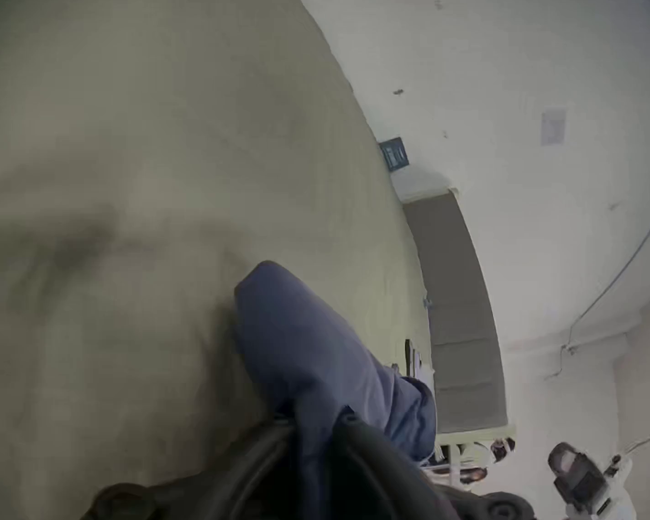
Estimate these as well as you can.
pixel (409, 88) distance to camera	92 cm
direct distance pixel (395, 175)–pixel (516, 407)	519 cm
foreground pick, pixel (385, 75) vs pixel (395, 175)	Pixel (385, 75)
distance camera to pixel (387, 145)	116 cm
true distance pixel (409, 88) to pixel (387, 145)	31 cm
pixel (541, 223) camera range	144 cm
